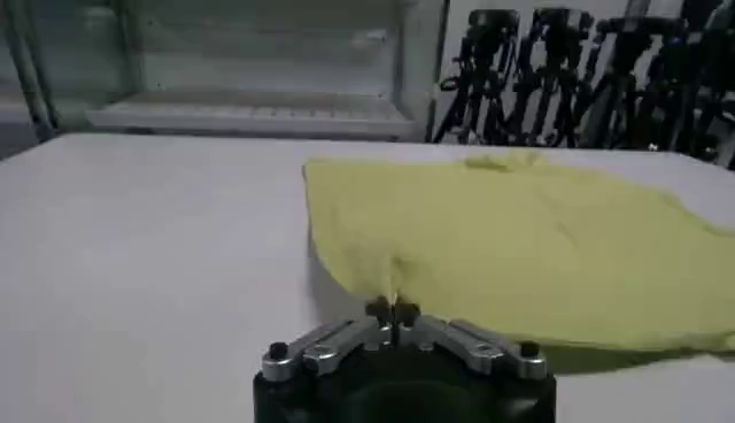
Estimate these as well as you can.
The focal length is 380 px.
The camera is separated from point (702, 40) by 1303 millimeters.
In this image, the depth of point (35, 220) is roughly 377 millimeters.
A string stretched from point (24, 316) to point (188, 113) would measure 922 millimeters.
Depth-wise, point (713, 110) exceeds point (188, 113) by 206 millimeters.
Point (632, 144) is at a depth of 1313 millimeters.
